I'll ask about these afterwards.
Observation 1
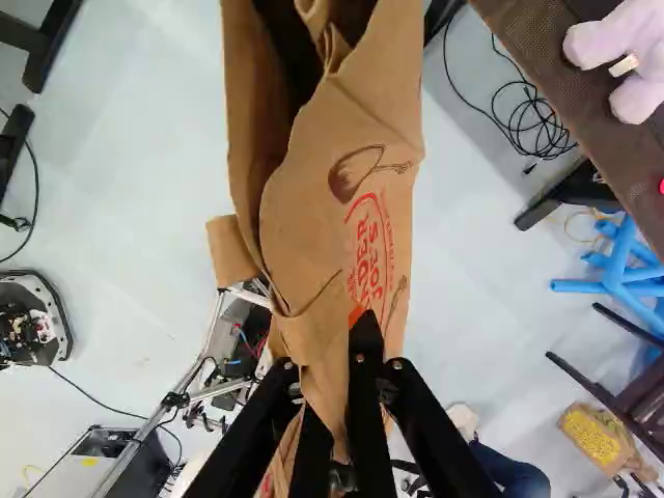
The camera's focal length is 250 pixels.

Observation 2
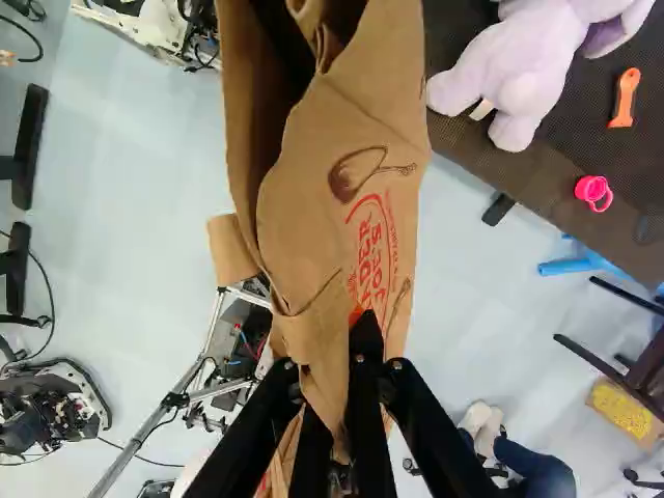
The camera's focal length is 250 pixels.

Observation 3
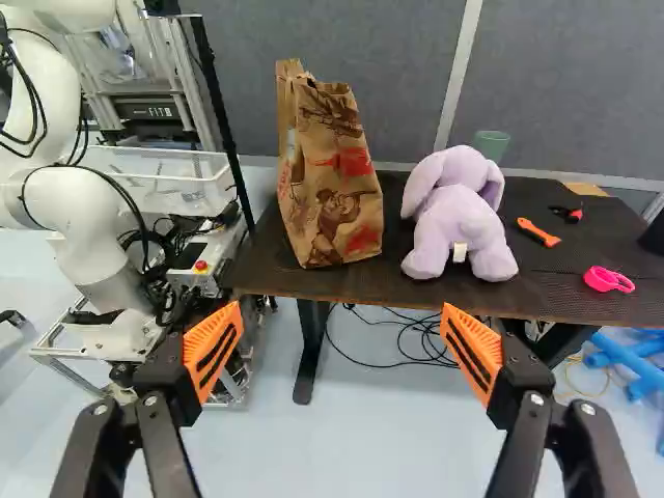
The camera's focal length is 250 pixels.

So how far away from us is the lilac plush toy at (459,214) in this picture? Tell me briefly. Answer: About 0.45 m from the camera.
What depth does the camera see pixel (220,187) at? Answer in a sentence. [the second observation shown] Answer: Pixel (220,187) sits about 1.15 m away.
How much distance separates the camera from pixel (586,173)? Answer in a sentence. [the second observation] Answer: That's 0.51 m.
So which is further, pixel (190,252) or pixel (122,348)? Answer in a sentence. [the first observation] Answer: Pixel (122,348) is further.
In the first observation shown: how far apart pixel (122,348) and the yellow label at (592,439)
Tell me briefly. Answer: Around 2.78 m.
